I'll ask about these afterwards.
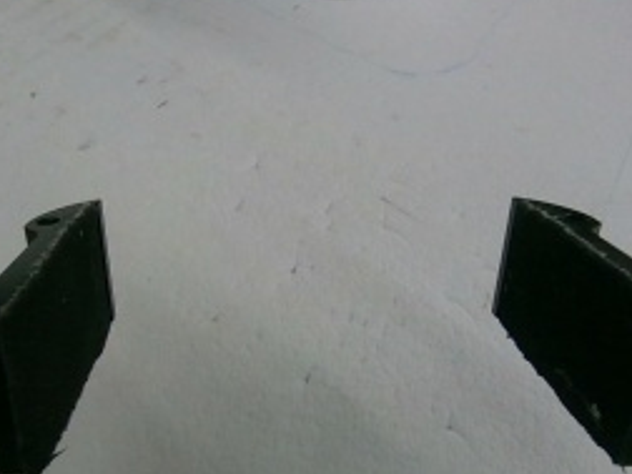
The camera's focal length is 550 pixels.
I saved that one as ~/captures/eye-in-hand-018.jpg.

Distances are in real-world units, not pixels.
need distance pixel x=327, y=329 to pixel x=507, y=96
13.6 centimetres
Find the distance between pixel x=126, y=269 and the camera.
14.6 centimetres
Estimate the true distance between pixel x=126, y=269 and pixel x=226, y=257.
2.8 centimetres
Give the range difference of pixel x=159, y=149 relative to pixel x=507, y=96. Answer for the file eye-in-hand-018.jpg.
-5.3 centimetres
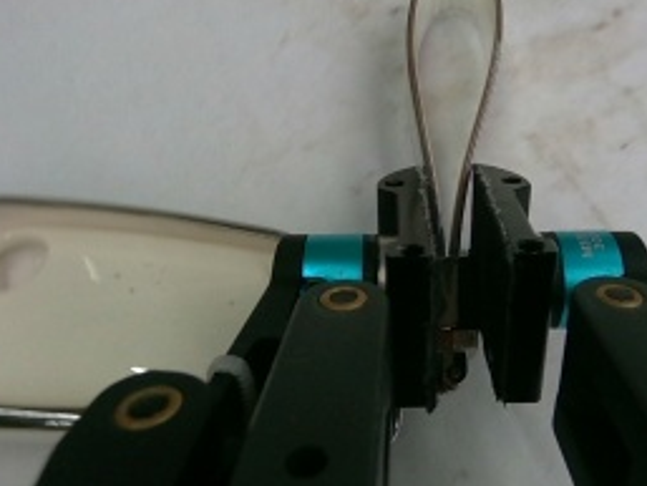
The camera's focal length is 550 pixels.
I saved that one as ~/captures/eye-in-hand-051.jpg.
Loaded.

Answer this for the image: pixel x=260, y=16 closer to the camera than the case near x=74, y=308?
no
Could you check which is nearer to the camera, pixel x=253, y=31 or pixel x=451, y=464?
pixel x=451, y=464
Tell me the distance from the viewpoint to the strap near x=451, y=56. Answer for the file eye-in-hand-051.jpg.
13.1 centimetres
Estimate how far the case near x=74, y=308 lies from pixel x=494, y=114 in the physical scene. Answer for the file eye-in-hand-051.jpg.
9.7 centimetres
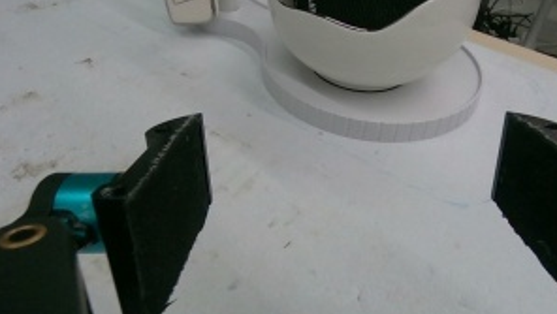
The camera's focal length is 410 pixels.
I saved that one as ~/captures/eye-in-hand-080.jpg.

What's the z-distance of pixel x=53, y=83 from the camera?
29.9 centimetres
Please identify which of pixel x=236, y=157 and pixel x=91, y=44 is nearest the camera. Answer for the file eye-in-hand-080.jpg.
pixel x=236, y=157
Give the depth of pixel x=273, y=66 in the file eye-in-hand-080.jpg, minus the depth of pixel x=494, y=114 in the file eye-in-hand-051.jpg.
17.1 centimetres
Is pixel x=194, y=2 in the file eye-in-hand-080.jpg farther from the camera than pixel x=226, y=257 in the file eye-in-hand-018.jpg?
yes
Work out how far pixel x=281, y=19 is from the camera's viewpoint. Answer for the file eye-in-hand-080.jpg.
24.8 centimetres
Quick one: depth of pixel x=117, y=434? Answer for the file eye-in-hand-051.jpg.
5.5 centimetres
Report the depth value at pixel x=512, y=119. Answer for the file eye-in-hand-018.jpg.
22.0 centimetres
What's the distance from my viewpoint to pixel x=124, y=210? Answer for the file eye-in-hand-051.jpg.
11.9 centimetres
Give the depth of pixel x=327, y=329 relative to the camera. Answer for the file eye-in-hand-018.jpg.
14.7 centimetres
